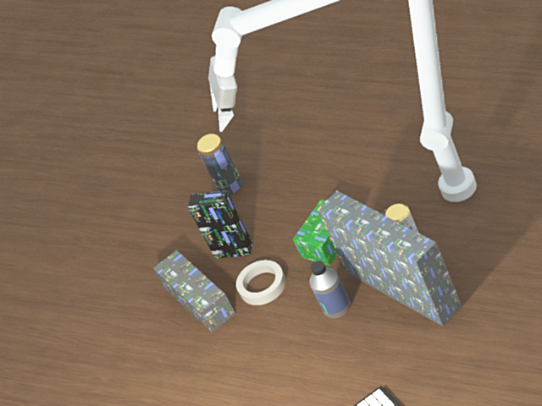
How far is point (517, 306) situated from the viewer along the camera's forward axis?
152.49 inches

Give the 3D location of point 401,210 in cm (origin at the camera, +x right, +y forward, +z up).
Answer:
(27.3, 396.9, -1.5)

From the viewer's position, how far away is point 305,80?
454.4 cm

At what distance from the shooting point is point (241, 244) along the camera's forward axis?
419.2 centimetres

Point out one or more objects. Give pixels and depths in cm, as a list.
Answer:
- box (390, 257): 383.8 cm
- bottle (329, 290): 394.8 cm

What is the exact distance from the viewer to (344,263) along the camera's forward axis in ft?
13.31

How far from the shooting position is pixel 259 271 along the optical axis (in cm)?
416.4

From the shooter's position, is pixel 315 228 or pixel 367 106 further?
pixel 367 106

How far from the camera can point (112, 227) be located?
4419 mm

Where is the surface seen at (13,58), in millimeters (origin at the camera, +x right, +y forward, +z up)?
(-671, 4972, 377)

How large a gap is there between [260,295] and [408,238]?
0.43m

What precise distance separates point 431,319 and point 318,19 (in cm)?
105.1

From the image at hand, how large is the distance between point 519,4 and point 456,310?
3.005 feet

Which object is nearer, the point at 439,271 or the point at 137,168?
the point at 439,271

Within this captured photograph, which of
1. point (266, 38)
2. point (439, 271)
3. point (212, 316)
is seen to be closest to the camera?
point (439, 271)

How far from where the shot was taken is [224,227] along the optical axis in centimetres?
415.4

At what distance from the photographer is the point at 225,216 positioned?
4127mm

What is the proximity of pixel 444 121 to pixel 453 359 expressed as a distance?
1.653ft
